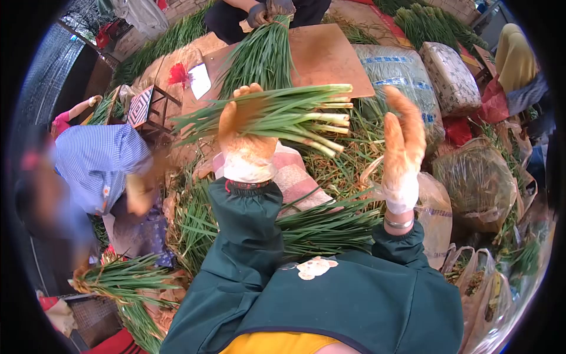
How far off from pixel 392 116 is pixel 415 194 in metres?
0.126

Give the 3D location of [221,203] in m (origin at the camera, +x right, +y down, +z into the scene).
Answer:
(-0.086, 0.036, 0.232)

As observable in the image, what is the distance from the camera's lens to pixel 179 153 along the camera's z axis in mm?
1011

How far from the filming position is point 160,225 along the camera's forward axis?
728 mm

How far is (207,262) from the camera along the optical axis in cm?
28.3

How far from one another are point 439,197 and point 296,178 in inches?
19.80

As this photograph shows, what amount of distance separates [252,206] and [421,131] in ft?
0.819

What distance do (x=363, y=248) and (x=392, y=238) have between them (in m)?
0.131

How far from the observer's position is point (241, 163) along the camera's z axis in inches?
9.18

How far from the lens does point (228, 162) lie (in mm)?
234

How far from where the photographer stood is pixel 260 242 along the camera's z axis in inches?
10.66

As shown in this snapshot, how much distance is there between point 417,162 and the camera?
189mm

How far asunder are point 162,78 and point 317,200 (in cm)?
165.5

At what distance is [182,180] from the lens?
975 millimetres

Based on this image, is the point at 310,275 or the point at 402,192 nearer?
the point at 402,192

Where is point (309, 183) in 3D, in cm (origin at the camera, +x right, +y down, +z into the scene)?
(5.9, 1.7, 44.3)

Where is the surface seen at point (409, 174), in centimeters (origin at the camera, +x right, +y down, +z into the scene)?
(16.5, -0.2, 19.9)

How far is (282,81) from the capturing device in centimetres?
50.1

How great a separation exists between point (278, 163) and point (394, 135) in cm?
27.5
